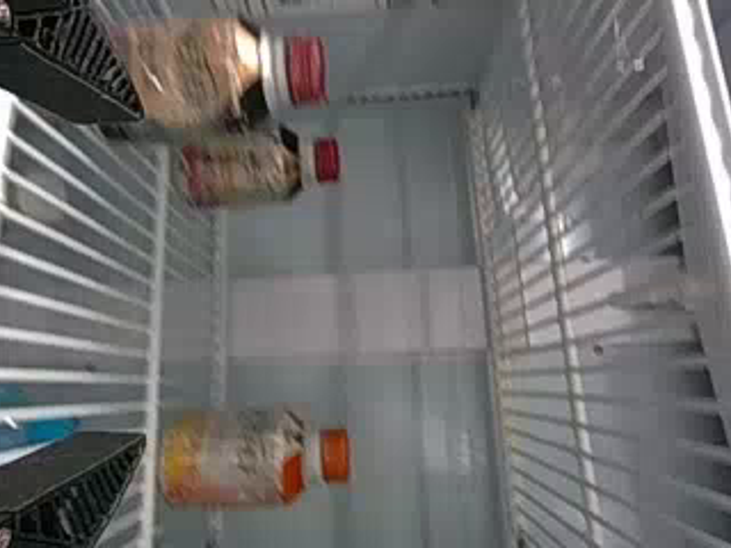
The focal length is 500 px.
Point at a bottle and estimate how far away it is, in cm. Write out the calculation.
Position in the image: (247, 457)
Edges: (161, 456), (350, 456)
Apparent size = 350 - 161 = 189 px
True size ≈ 12.7 cm
Depth = focal length · true size / apparent size = 500 · 12.7 / 189 = 33.6 cm
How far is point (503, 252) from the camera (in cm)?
45.9
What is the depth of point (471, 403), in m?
0.496
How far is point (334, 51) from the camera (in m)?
0.470
